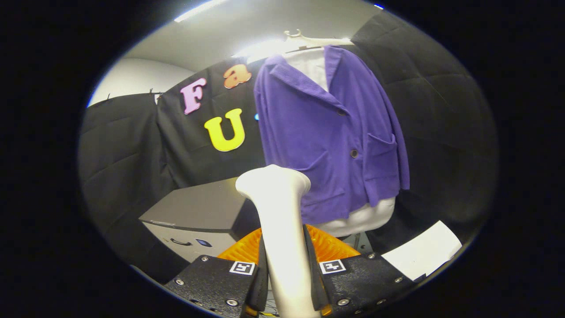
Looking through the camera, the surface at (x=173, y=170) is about 91 centimeters away.
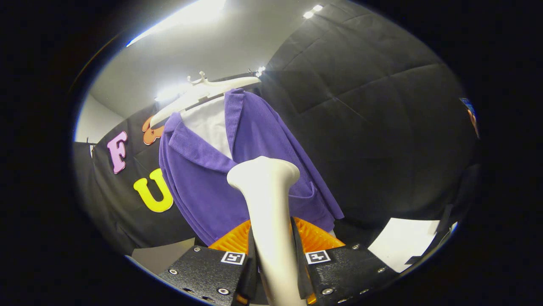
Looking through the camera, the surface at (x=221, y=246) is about 8 centimeters away.
